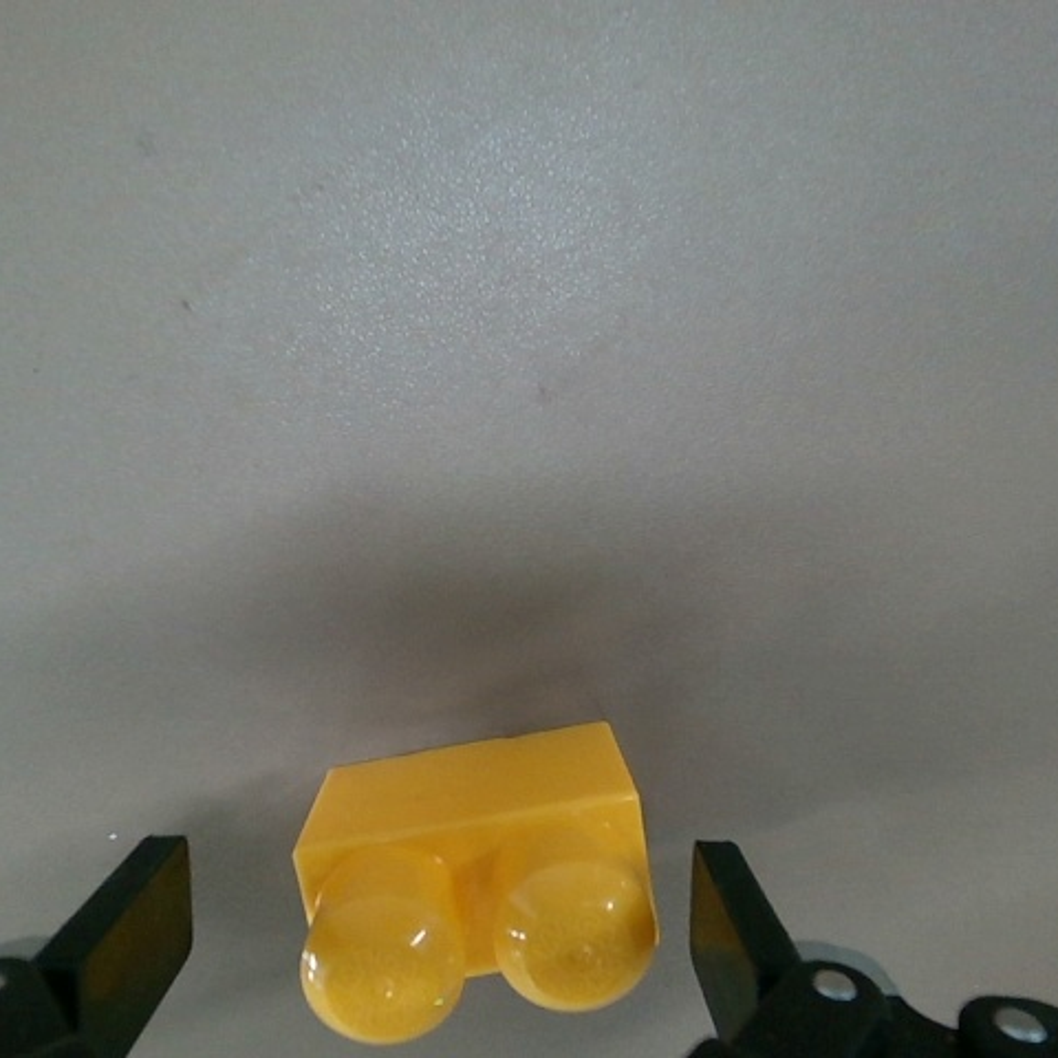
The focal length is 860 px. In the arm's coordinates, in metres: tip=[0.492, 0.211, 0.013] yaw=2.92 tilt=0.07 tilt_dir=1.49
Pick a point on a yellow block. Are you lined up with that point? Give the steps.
Yellow block: pixel (479, 858)
Where the gripper would land: (444, 861)
Offset right in the picture ≈ 0.007 m
Offset up in the picture ≈ 0.007 m
Picture right, in the arm's axes = (cos(yaw), sin(yaw)) = (cos(2.92), sin(2.92)) = (-0.976, 0.220)
Picture up, in the arm's axes = (-sin(yaw), cos(yaw)) = (-0.220, -0.976)
Move = offset right * picture right + offset up * picture up = 0.007 * (-0.976, 0.220) + 0.007 * (-0.220, -0.976) = (-0.008, -0.005) m
New position = tip + move = (0.492, 0.211) + (-0.008, -0.005) = (0.484, 0.206) m
Length of the move = sqrt((-0.008)^2 + (-0.005)^2) = 0.009 m
Lined up (within 0.02 m)? 0.009 < 0.02, so yes
